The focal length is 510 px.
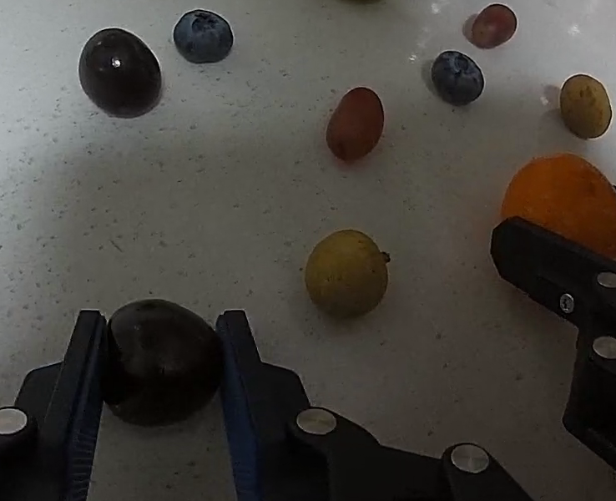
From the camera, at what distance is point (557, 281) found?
125 mm

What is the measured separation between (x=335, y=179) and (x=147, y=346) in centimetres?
8.7

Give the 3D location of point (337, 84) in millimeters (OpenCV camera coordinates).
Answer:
(13, -62, 188)

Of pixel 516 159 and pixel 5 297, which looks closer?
pixel 5 297

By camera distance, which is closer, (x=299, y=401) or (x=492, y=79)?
(x=299, y=401)

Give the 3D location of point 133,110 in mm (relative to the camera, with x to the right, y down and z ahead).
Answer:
(-56, -46, 155)

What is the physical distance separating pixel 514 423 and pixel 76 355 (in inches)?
4.88

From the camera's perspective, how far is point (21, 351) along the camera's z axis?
11.6 centimetres

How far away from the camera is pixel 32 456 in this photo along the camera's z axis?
66mm

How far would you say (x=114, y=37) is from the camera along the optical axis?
0.469ft

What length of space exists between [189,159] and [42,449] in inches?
4.26

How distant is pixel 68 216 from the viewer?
0.137 meters

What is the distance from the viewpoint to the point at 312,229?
155 millimetres

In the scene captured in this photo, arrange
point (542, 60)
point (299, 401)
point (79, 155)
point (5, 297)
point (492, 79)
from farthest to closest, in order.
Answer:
point (542, 60) → point (492, 79) → point (79, 155) → point (5, 297) → point (299, 401)

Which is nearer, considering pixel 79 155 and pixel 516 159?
pixel 79 155

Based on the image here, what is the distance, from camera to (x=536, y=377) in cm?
15.0

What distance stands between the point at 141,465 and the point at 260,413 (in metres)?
0.049

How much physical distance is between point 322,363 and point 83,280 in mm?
69

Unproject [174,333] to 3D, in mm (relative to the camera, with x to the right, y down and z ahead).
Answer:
(-28, 18, 106)

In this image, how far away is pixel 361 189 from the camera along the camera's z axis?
167 mm

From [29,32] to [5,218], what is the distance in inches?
3.51

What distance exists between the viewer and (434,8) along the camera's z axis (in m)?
0.233

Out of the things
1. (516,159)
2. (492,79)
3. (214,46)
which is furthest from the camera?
(492,79)
